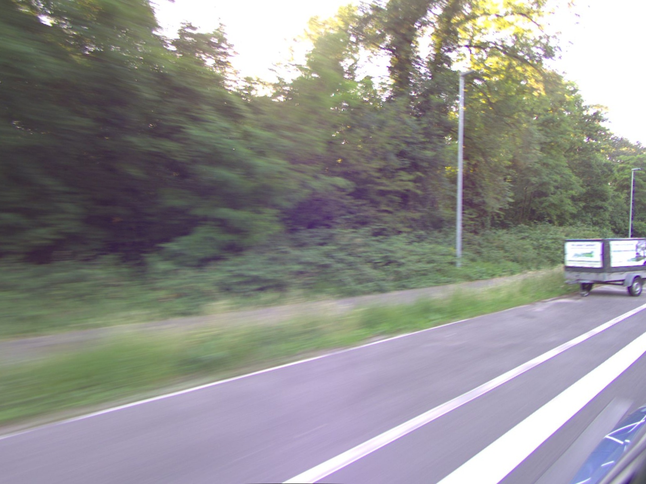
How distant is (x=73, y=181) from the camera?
10017 millimetres

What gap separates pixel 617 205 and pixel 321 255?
4959 cm

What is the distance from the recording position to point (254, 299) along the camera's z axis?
949 cm

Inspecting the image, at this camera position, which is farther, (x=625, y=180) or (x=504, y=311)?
(x=625, y=180)

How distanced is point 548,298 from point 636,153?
57.7m

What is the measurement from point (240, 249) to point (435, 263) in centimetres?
718

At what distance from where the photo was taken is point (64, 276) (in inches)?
324

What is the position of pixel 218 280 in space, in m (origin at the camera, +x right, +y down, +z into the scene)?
(-2.57, 0.91, 9.65)

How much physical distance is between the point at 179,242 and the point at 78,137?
13.9 ft

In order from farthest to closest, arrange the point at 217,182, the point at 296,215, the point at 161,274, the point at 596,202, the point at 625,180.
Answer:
the point at 625,180, the point at 596,202, the point at 296,215, the point at 217,182, the point at 161,274

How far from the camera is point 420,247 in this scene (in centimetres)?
1645

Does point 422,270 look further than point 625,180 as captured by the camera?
No

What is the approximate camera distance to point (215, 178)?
934 centimetres

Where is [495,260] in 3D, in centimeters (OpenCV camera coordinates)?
(838, 87, 2023)

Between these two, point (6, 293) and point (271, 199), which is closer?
point (6, 293)

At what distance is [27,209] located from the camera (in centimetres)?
922

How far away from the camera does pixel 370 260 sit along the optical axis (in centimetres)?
1373

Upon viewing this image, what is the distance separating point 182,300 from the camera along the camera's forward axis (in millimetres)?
8651

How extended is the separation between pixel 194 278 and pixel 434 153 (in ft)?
46.2

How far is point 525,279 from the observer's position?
1181 cm

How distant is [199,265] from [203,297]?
191 centimetres

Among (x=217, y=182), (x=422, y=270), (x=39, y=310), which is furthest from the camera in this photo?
(x=422, y=270)

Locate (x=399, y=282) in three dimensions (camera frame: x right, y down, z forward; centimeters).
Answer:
(250, 127, 1340)
